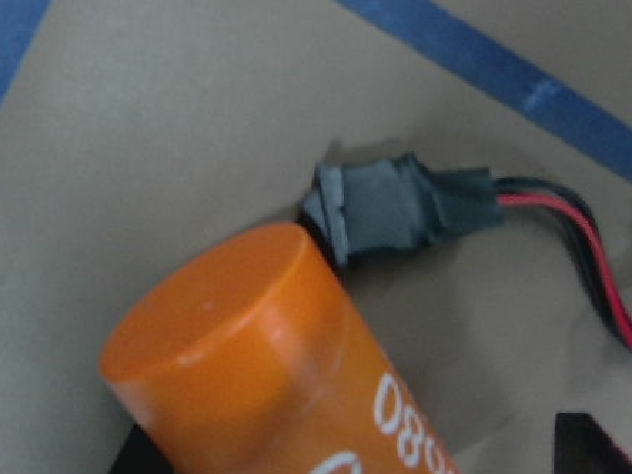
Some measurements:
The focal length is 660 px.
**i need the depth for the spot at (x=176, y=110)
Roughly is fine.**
Maybe 14 centimeters.

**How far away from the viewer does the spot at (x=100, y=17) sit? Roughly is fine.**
13 centimeters or so.

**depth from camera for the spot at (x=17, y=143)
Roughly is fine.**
About 14 centimeters from the camera.

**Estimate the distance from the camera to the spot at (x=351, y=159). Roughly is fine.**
I'd say 14 centimeters.

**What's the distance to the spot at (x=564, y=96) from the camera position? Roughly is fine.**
About 14 centimeters.

